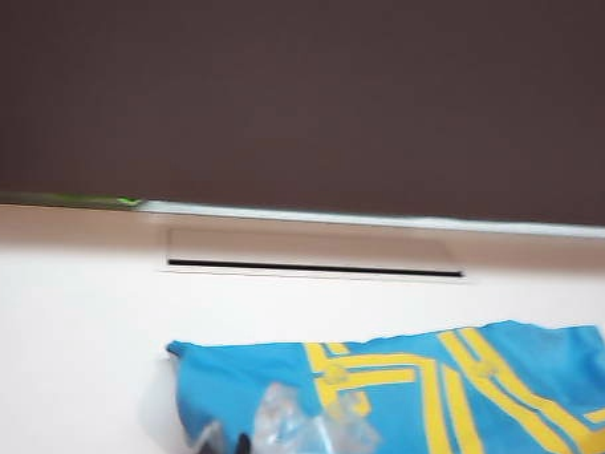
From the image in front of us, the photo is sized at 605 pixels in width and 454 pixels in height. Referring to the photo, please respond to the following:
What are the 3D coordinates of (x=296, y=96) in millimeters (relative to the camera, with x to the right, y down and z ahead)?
(-7, -163, 745)

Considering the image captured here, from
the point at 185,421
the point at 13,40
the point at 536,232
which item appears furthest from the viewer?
the point at 536,232

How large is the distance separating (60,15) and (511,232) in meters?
0.67

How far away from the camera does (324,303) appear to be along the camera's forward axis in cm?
66.0

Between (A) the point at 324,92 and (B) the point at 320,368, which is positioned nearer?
(B) the point at 320,368

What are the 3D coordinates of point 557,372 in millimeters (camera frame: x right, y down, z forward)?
(234, 133, 565)

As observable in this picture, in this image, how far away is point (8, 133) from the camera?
72.5cm

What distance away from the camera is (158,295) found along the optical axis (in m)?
0.63

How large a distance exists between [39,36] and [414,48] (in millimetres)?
437

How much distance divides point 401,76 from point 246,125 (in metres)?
0.20

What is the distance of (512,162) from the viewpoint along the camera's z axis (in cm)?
83.7

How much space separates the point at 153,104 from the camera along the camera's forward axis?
2.387ft

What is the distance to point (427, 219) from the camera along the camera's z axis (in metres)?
0.90

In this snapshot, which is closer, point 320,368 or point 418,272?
point 320,368

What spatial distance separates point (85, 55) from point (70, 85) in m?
0.04

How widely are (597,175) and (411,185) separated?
26.8 centimetres

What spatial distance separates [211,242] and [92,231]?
0.14 metres

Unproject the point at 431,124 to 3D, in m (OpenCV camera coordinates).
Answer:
(0.169, -0.135, 0.790)

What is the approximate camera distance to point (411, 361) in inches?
21.58

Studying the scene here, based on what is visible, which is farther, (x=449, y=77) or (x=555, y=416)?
(x=449, y=77)

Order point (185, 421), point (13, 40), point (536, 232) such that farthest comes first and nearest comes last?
point (536, 232), point (13, 40), point (185, 421)

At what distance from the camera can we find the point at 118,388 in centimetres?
49.9

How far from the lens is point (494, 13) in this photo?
0.72m
